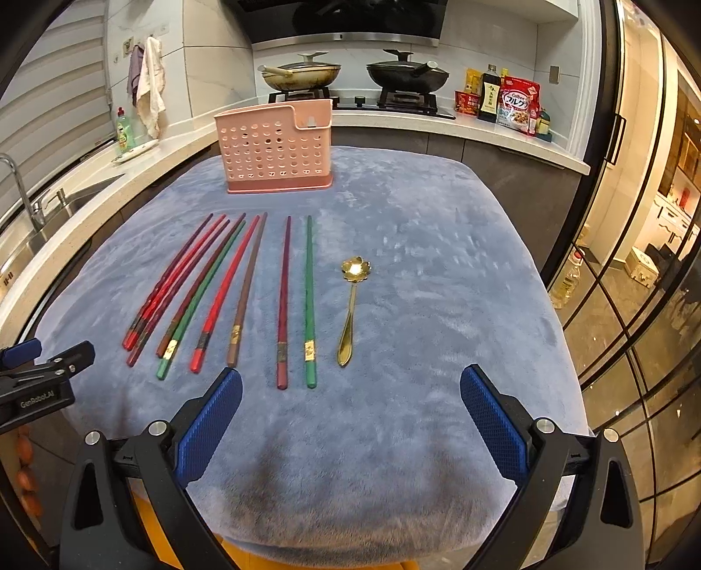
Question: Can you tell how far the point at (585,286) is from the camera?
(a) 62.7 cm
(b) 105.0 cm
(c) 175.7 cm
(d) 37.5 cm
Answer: b

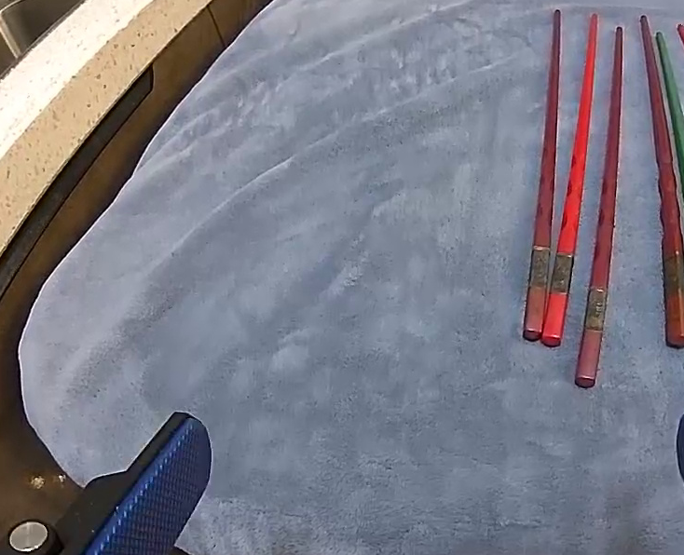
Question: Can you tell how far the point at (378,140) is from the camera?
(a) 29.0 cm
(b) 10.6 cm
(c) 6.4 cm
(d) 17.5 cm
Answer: a

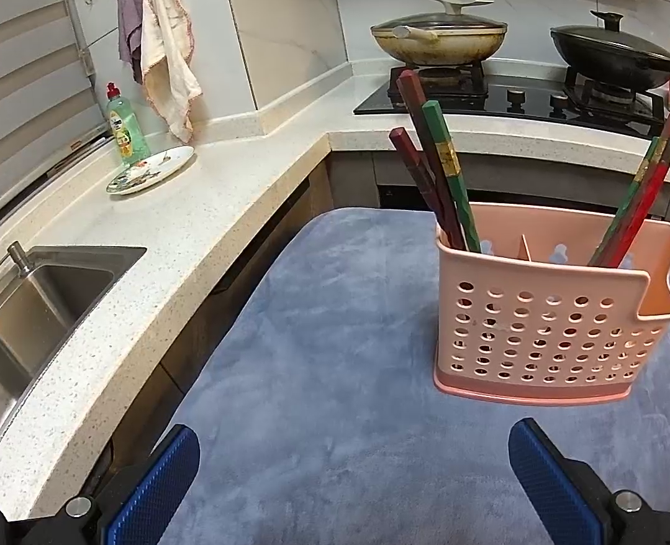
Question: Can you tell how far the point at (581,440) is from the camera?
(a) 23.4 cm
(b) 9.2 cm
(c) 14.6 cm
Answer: a

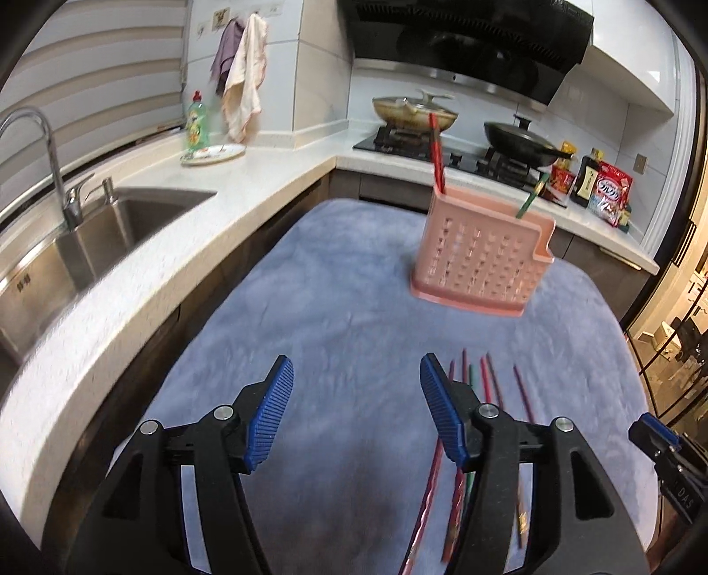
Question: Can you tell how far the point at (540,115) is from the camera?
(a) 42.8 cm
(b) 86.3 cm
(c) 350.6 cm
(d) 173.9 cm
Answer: b

